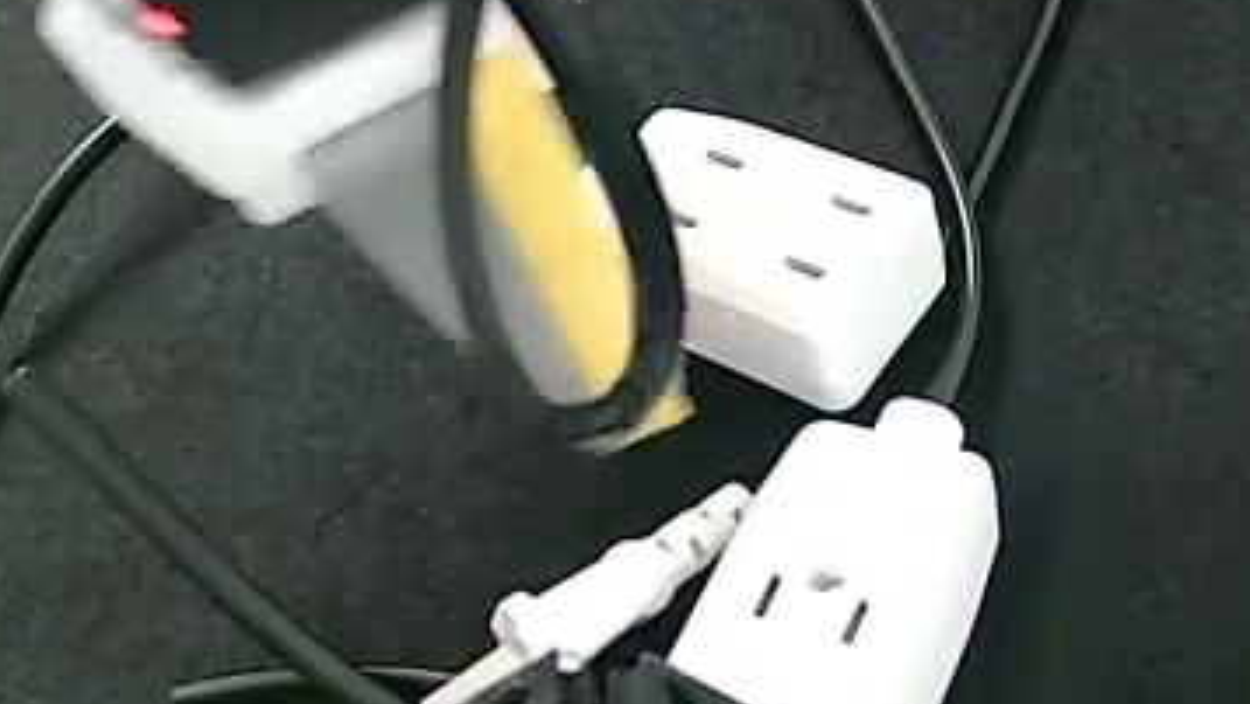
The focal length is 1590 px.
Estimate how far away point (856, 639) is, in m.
0.192
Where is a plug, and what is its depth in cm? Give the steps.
Location: (810, 246)
Opposite edges: (739, 369), (814, 143)
Apparent size = √((814 - 739)² + (369 - 143)²) = 238 px
Real size ≈ 3.4 cm
Distance from the camera = focal length × real size / apparent size = 1590 × 3.4 / 238 = 22.7 cm
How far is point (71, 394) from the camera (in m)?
0.247
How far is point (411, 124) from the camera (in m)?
0.159
